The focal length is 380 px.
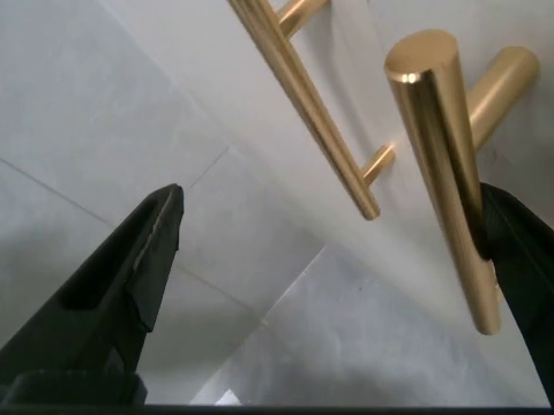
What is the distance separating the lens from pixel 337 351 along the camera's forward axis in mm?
775

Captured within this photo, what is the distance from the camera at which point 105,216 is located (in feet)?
1.807

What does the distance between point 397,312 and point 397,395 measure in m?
0.153

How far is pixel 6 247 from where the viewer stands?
1.664ft

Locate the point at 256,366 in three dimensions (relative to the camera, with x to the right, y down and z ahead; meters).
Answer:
(-0.044, 0.357, 0.855)

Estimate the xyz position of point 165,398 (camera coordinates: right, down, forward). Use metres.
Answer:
(-0.246, 0.424, 0.853)

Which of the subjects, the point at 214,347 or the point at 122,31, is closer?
the point at 122,31

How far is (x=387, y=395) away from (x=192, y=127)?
58.3 centimetres

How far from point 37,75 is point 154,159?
162 mm

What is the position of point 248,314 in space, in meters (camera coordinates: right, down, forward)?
(-0.062, 0.237, 0.848)

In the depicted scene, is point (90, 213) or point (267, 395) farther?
point (267, 395)

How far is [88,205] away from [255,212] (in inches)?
11.08

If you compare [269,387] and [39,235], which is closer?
[39,235]

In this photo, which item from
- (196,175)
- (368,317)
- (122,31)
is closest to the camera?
(122,31)

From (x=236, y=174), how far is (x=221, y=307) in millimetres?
311

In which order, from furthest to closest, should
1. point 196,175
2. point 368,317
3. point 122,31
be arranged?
point 368,317
point 196,175
point 122,31

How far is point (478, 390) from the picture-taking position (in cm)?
62.0

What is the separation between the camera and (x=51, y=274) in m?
0.559

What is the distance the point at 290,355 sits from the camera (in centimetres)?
82.5

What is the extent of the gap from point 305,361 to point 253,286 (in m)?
0.194

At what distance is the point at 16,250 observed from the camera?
0.517 meters

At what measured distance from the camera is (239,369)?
0.873 metres

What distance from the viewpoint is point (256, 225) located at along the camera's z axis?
2.382 feet
